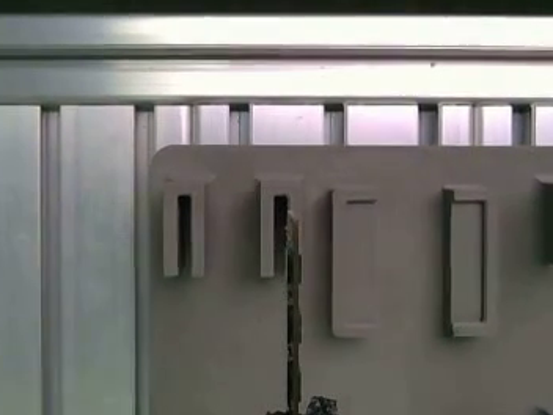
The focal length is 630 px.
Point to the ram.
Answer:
(294, 310)

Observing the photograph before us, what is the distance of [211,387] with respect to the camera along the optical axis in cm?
25.7

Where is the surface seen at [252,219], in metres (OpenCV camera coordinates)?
(-0.010, 0.005, 0.253)

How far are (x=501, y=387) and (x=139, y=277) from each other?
0.512ft

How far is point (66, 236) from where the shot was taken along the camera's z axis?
0.843ft

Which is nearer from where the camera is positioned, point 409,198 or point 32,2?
point 409,198

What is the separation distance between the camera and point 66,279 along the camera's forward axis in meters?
0.258

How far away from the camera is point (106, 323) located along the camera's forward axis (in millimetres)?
260

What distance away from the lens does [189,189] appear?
230 millimetres

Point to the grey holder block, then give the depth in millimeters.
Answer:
[412, 387], 260 millimeters

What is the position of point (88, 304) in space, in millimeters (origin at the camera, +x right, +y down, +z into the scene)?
(-78, 40, 259)

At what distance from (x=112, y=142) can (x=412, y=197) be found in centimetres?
12.5

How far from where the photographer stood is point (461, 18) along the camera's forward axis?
258 mm

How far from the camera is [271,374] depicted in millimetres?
257

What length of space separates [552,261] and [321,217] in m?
0.094

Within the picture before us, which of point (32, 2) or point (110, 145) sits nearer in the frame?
point (110, 145)

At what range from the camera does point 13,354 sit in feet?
0.851

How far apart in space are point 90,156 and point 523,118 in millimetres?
183
